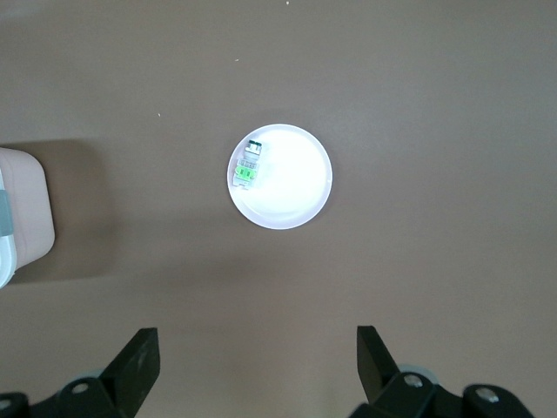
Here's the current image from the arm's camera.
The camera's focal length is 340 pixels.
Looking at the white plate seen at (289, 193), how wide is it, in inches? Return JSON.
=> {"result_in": 7.3}
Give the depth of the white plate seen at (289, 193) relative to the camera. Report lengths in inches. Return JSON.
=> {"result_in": 24.0}
